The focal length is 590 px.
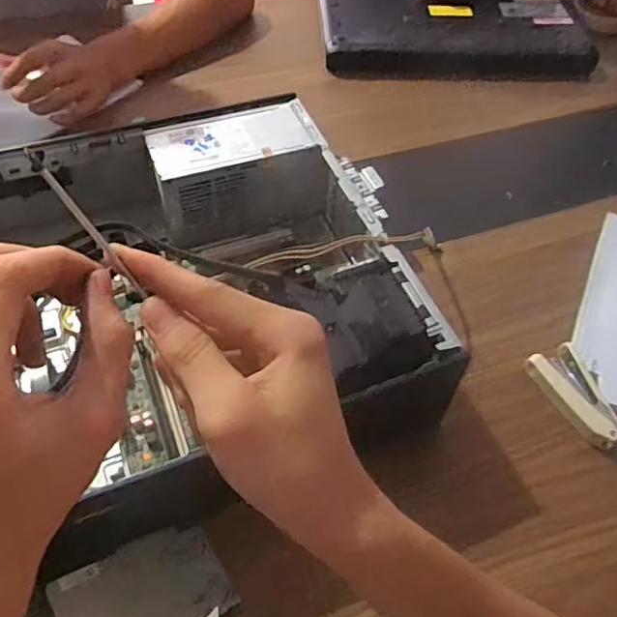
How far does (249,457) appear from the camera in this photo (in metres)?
0.228

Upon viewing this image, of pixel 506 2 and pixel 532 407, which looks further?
pixel 506 2

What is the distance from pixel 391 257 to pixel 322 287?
2.34 inches

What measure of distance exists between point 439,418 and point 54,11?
2.633 ft

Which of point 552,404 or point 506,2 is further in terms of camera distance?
point 506,2

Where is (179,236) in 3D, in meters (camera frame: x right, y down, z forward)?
(-0.122, -0.068, 0.559)

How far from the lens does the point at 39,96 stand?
0.657 metres

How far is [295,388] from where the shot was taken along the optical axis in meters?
0.235

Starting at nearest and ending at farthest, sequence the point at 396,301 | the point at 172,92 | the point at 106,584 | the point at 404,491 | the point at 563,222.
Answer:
1. the point at 106,584
2. the point at 396,301
3. the point at 404,491
4. the point at 563,222
5. the point at 172,92

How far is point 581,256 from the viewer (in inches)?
24.73

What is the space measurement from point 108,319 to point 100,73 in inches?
22.34

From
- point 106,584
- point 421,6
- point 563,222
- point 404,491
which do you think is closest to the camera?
point 106,584

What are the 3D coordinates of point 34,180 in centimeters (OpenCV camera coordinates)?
(-24.9, -11.7, 54.0)

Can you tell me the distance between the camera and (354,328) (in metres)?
0.449

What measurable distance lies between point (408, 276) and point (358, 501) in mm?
240

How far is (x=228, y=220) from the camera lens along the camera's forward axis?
1.849ft

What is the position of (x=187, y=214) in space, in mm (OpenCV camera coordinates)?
(-112, -87, 545)

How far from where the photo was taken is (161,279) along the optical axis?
247mm

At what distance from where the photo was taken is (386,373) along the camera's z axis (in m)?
0.425

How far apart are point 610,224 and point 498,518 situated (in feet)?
1.177

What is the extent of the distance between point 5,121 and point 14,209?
0.605 feet

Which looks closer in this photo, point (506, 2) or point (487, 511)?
point (487, 511)

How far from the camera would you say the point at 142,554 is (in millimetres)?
398
